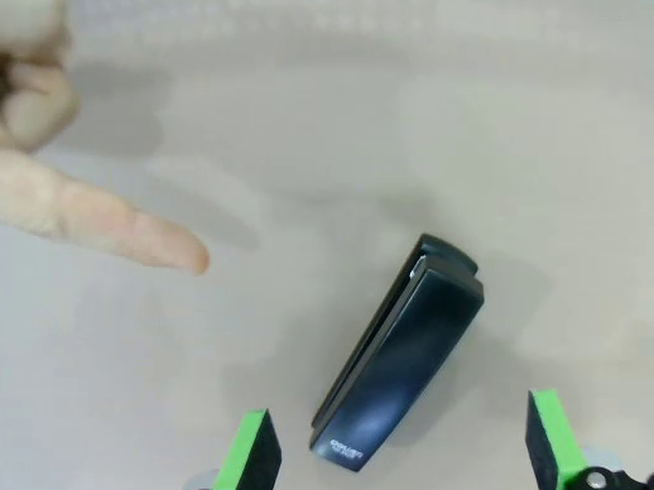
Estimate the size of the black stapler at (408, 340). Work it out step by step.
True size ≈ 11.8 cm
Endpoints: (335, 463), (461, 253)
Size in pixels = √((461 - 335)² + (463 - 253)²) = 245 px
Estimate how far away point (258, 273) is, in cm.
23.4
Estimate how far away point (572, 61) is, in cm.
20.4
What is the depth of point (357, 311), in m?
0.235
